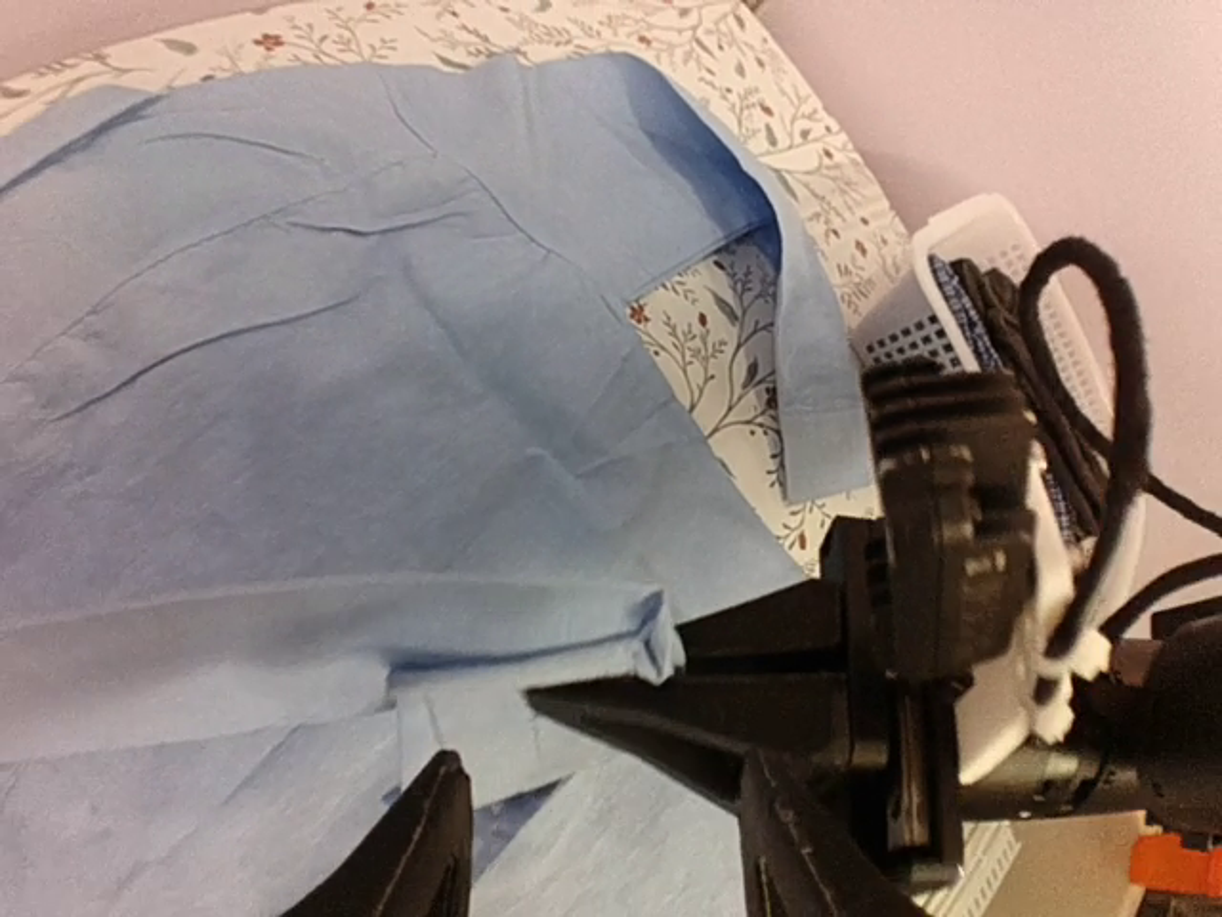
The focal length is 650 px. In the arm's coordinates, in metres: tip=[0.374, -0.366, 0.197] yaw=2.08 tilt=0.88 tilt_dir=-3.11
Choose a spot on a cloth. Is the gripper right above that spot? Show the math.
Cloth: pixel (350, 453)
Spot straight below the gripper: (391, 692)
Offset right in the image ≈ -0.026 m
Offset up in the image ≈ 0.104 m
Image right, in the arm's axes = (cos(yaw), sin(yaw)) = (cos(2.08), sin(2.08)) = (-0.487, 0.873)
Image up, in the arm's axes = (-sin(yaw), cos(yaw)) = (-0.873, -0.487)
Move = offset right · image right + offset up · image up = -0.026 · (-0.487, 0.873) + 0.104 · (-0.873, -0.487) = (-0.078, -0.073) m
Target = tip + move = (0.374, -0.366) + (-0.078, -0.073) = (0.296, -0.439) m
Length of the move = √((-0.078)² + (-0.073)²) = 0.107 m
Lined up (within 0.02 m)? 0.107 ≥ 0.02, so no
